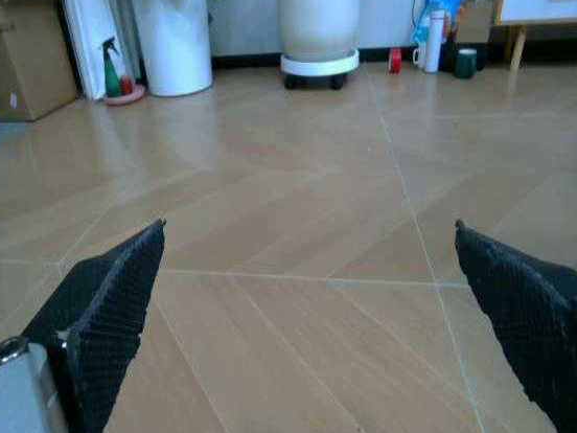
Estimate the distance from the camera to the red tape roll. 171.3 centimeters
